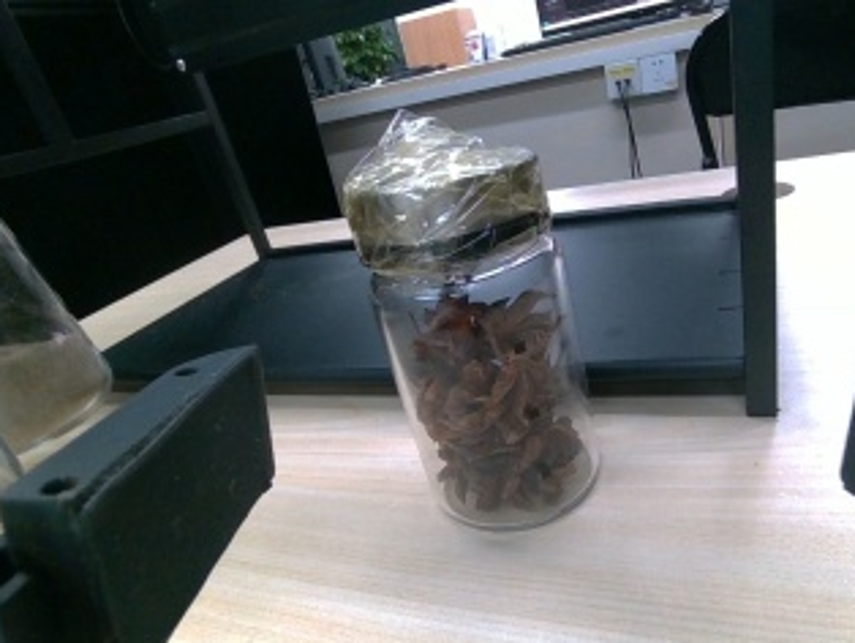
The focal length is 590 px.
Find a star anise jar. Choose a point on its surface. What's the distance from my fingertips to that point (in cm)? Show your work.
Where the fingertips would meet: at (550, 362), depth ≈ 11.2 cm
Star anise jar: at (494, 339), depth ≈ 18.5 cm
Forward = object depth - fingertip depth = 18.5 - 11.2 = 7.3 cm
Right of the fingertips ≈ -1.2 cm
Down from the fingertips ≈ -0.3 cm
Distance = √(forward² + right² + down²) = √(7.3² + (-1.2)² + (-0.3)²) = 7.4 cm
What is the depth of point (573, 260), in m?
0.415
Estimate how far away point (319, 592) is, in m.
0.204
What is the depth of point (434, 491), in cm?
22.6
